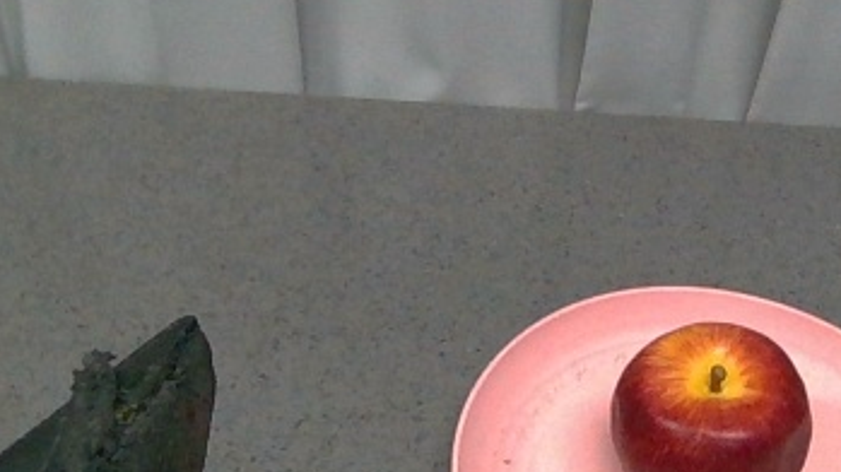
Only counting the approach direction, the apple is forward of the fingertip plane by 19.8 cm.
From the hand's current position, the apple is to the right.
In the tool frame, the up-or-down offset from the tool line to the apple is 19.7 cm down.
